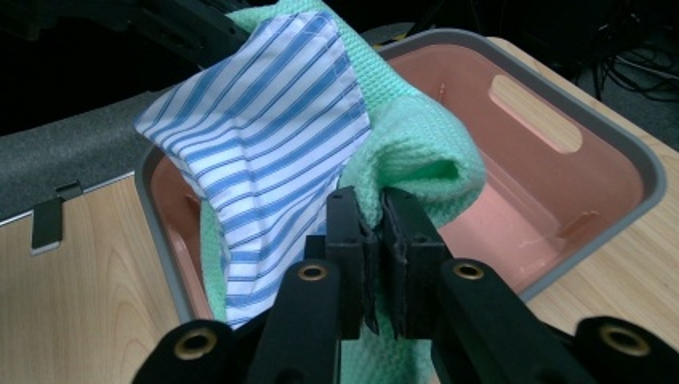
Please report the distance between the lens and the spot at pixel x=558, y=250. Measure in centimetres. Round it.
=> Around 26cm.
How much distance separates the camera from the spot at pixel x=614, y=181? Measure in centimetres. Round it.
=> Around 22cm.
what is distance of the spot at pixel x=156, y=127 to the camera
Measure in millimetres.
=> Around 134mm.
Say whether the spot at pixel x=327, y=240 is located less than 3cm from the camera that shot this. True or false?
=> False.
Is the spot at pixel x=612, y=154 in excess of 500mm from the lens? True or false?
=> False.
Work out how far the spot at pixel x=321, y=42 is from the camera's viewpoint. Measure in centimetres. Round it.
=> Around 13cm.
